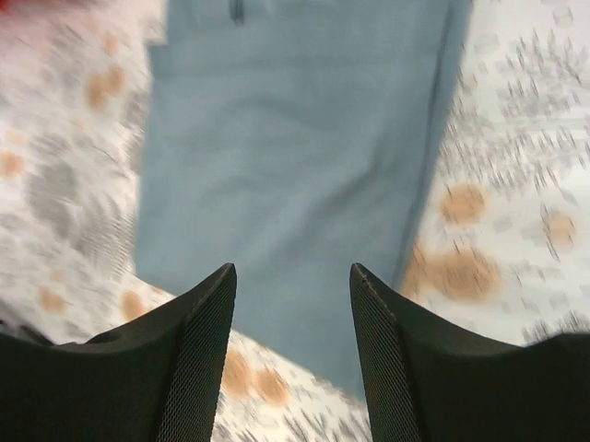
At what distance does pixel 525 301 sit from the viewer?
180mm

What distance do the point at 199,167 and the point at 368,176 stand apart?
0.152 metres

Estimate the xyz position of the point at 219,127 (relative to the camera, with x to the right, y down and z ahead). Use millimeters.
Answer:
(-60, -78, 288)

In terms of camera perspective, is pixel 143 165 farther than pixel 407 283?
Yes

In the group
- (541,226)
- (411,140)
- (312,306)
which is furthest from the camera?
(312,306)

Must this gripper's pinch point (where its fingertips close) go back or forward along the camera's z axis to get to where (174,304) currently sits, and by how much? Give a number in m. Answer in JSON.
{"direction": "back", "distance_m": 0.049}

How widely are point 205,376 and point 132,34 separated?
35.6 cm

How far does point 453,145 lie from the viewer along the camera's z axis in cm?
19.3

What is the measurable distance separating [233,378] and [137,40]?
321 millimetres

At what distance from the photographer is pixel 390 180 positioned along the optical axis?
0.214 meters

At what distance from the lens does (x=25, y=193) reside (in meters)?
0.519

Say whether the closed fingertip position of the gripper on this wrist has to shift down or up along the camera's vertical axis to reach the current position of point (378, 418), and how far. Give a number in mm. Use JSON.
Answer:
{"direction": "down", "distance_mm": 34}

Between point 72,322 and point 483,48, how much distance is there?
528mm

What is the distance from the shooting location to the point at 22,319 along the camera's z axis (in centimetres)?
56.8

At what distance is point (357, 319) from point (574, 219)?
4.68 inches

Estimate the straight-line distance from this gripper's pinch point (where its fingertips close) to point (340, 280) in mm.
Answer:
96

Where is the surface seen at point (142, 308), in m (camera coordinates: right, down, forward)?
(-0.158, 0.087, 0.373)

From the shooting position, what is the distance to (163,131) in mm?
328

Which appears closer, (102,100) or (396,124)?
(396,124)

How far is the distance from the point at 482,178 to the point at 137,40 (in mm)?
326

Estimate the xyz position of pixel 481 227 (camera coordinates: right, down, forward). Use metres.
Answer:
(0.098, 0.001, 0.189)

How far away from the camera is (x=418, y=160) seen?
0.667 feet

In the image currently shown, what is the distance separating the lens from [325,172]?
0.238 meters

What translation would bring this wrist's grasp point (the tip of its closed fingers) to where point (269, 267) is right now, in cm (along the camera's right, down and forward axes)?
(-1.8, 1.3, 12.2)

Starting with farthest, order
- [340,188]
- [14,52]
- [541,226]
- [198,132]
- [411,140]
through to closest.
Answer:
[14,52]
[198,132]
[340,188]
[411,140]
[541,226]

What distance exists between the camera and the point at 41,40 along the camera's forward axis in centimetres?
45.0

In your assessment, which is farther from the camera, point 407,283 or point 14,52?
point 14,52
